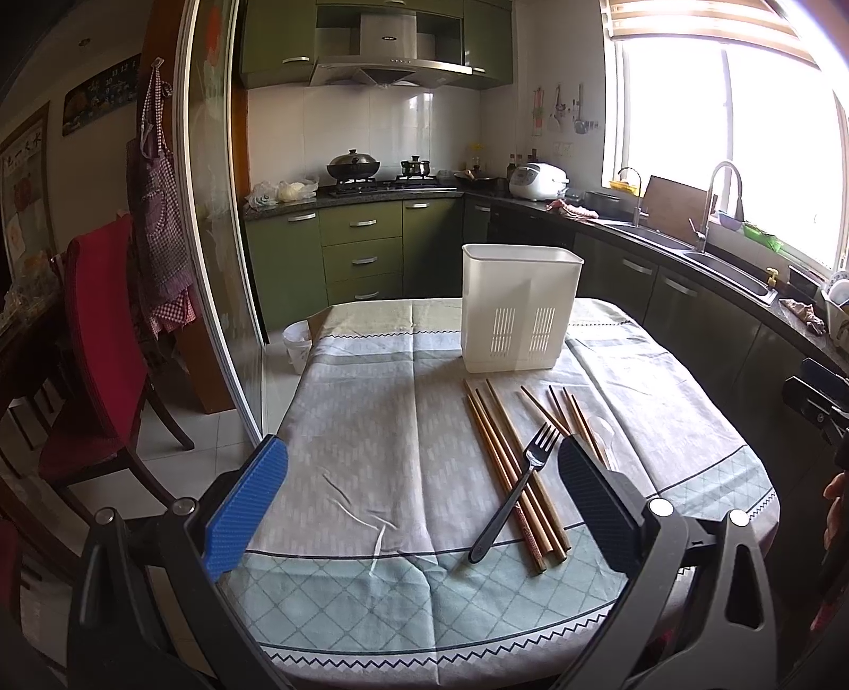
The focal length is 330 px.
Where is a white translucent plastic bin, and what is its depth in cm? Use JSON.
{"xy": [517, 288], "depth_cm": 35.8}
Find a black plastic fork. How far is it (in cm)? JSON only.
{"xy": [540, 446], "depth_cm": 31.2}
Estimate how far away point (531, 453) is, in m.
0.298
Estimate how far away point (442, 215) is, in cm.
181.7
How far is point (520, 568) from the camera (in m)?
0.205
